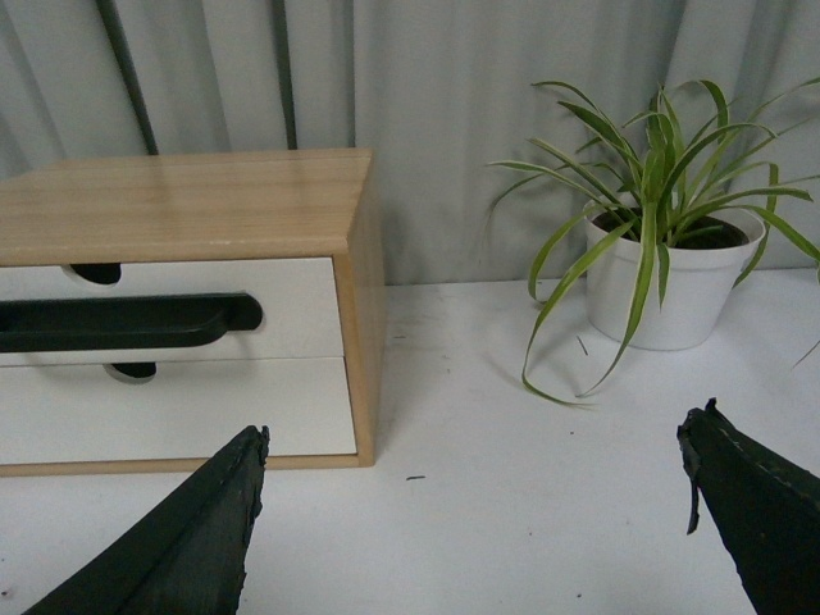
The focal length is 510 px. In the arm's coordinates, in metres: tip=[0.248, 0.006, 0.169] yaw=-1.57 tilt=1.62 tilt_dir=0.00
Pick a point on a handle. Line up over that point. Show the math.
Handle: pixel (130, 322)
Where the gripper would land: below the image
Gap right in the image ≈ -0.198 m
Gap up in the image ≈ 0.214 m
Image right, in the arm's axes = (cos(yaw), sin(yaw)) = (cos(-1.57), sin(-1.57)) = (0.001, -1.000)
Image up, in the arm's axes = (-sin(yaw), cos(yaw)) = (1.000, 0.001)
Move = gap right × image right + gap up × image up = -0.198 × (0.001, -1.000) + 0.214 × (1.000, 0.001) = (0.214, 0.198) m
Goal = tip + move = (0.248, 0.006) + (0.214, 0.198) = (0.462, 0.204) m
Length of the move = √(0.214² + 0.198²) = 0.292 m
Lined up before moving (within 0.02 m)? 0.292 ≥ 0.02, so no
